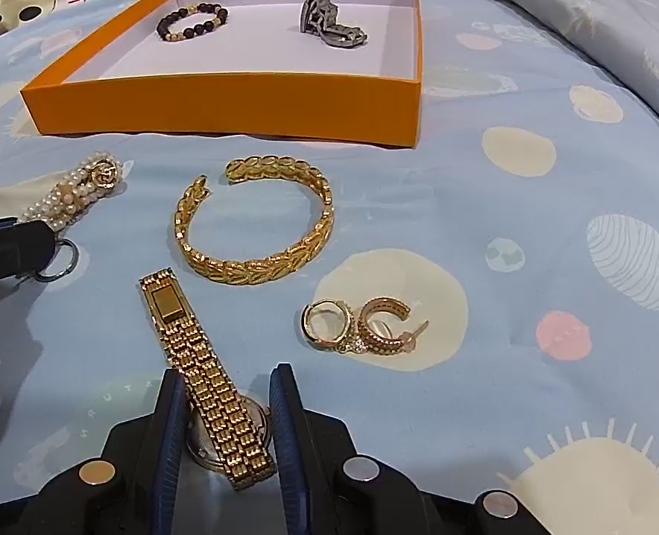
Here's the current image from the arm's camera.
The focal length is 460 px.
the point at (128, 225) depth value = 167 millimetres
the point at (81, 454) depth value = 109 millimetres
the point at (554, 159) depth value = 188 millimetres
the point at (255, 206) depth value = 171 millimetres
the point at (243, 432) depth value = 113 millimetres
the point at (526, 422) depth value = 116 millimetres
